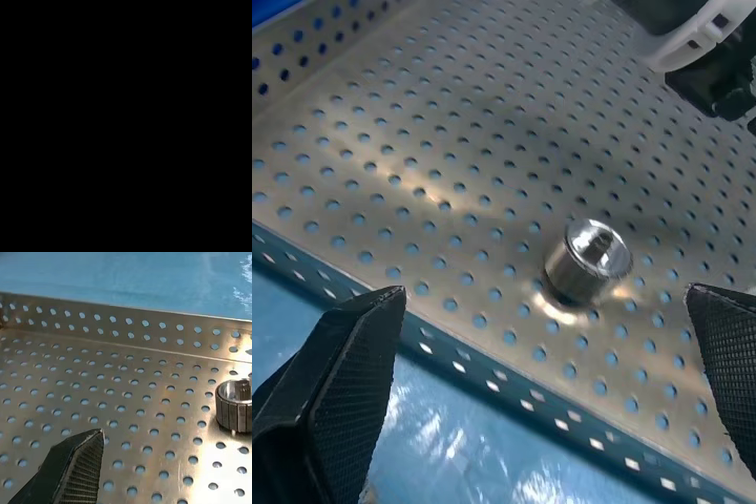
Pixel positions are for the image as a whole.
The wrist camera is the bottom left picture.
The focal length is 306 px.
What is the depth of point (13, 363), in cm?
27.8
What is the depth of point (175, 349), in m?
0.277
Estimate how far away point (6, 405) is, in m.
0.242
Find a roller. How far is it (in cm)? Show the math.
Location: (243, 406)
Edges: (243, 378), (243, 433)
Span in pixels = 433 - 378 = 55 px
True span ~ 3.9 cm
Distance from the camera = focal length * true span / span in pixels = 306 * 3.9 / 55 = 21.7 cm
